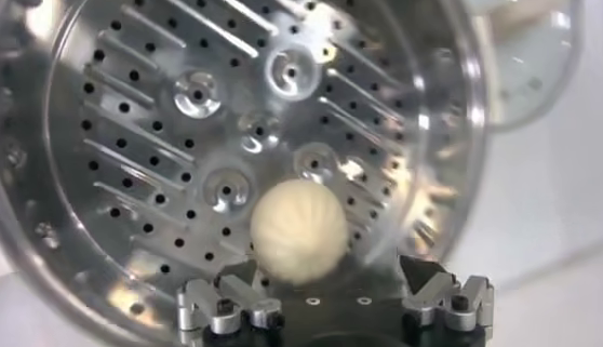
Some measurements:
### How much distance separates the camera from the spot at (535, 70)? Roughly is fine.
roughly 19 in

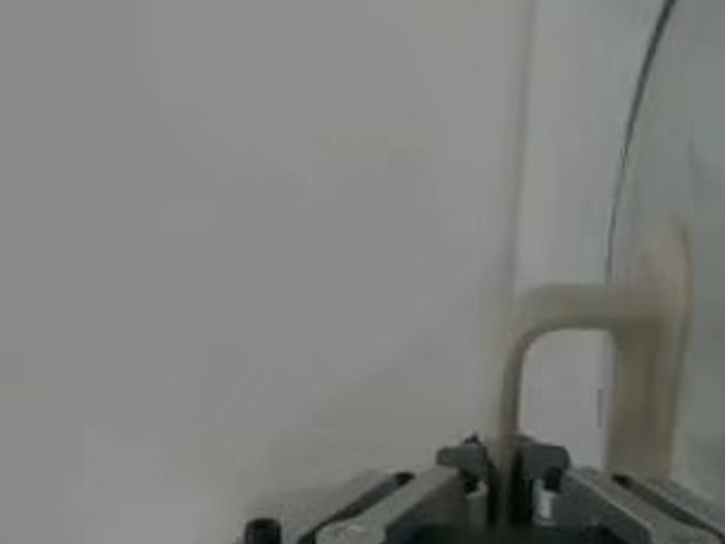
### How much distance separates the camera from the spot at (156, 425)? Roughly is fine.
roughly 24 in

